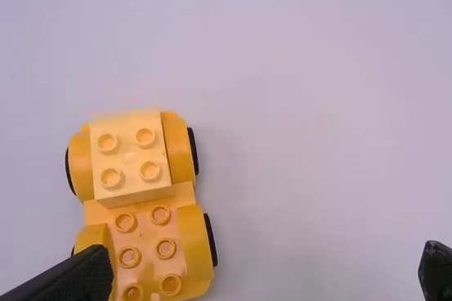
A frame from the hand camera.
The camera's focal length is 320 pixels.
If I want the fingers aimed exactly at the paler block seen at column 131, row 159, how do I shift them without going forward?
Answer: 58 millimetres left, 6 millimetres up
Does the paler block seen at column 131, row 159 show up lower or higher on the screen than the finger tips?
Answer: higher
